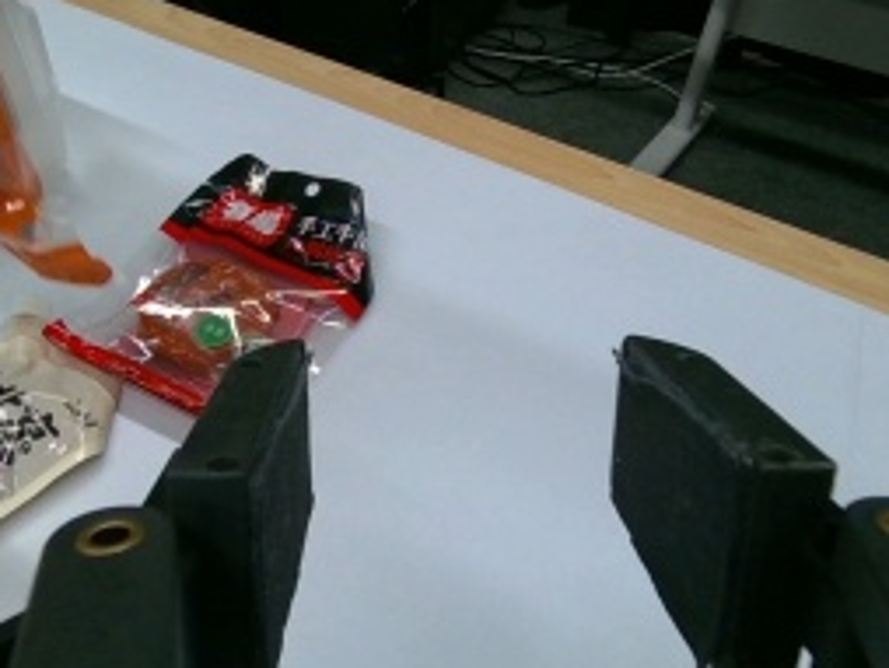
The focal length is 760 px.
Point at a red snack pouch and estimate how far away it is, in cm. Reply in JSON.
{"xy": [257, 264], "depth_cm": 36.1}
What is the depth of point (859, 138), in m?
1.821
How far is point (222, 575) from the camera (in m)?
0.074
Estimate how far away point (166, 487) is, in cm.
7.2
